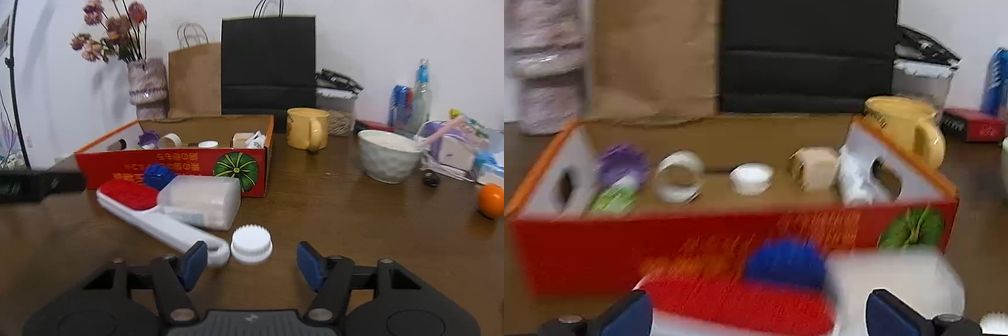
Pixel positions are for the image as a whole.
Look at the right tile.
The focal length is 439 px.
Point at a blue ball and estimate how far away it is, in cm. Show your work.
Pixel: (785, 264)
Opposite edges: (749, 256), (827, 268)
Apparent span = √((827 − 749)² + (268 − 256)²) = 79 px
Real span ≈ 5.2 cm
Depth = focal length × real span / apparent span = 439 × 5.2 / 79 = 28.9 cm
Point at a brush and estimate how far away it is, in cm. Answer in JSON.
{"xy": [738, 314], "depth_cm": 25.0}
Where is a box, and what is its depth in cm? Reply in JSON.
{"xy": [703, 243], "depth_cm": 28.6}
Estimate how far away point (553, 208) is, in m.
0.327
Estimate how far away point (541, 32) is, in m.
0.548
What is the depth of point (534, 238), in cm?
26.1
